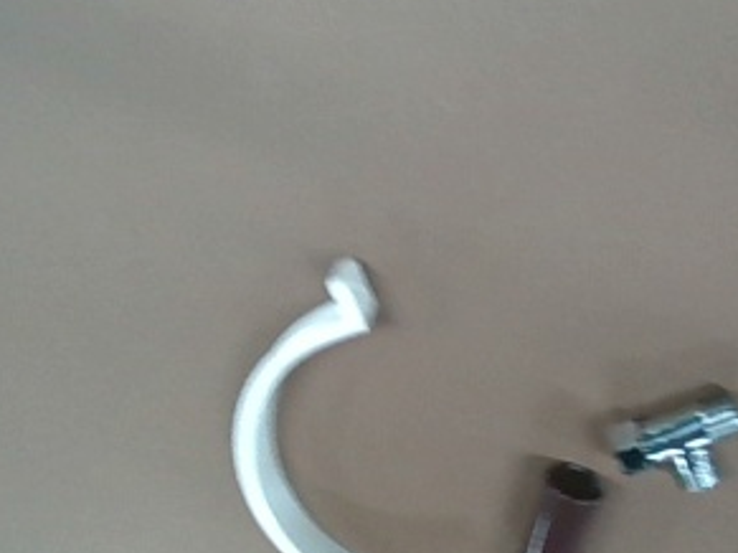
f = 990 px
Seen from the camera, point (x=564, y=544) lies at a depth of 443 millimeters.
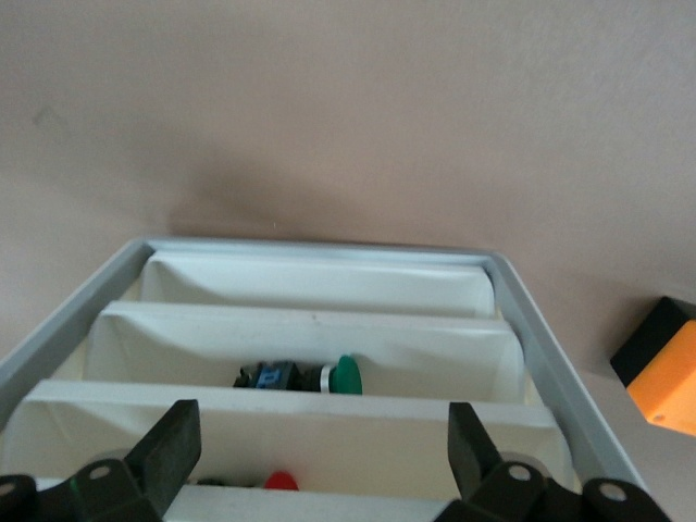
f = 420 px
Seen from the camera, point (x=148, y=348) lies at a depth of 268 millimeters.
